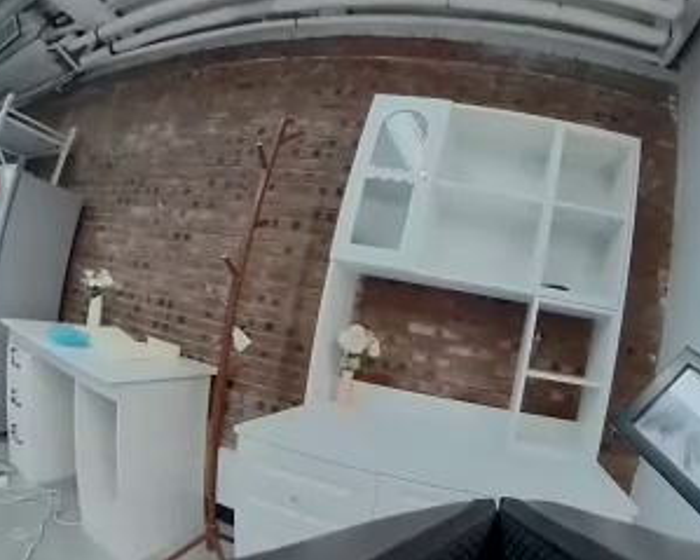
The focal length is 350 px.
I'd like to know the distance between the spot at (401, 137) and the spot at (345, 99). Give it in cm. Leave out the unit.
70.0
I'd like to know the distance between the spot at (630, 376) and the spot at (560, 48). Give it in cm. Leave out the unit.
165.9
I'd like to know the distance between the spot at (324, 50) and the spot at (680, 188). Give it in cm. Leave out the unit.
199.4
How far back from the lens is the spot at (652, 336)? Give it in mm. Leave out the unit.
1071
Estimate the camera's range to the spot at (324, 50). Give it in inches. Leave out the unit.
76.9
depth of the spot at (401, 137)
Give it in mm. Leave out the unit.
1284
